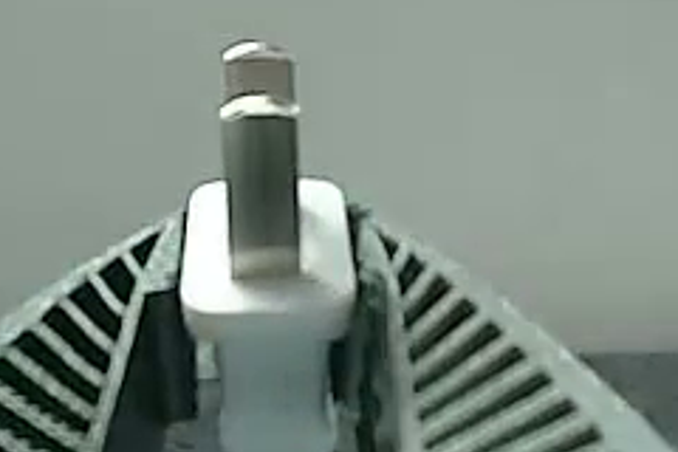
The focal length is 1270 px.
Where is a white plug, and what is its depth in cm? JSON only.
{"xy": [266, 252], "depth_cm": 11.9}
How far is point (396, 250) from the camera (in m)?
0.12
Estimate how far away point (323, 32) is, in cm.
53.3
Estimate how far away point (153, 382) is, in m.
0.12
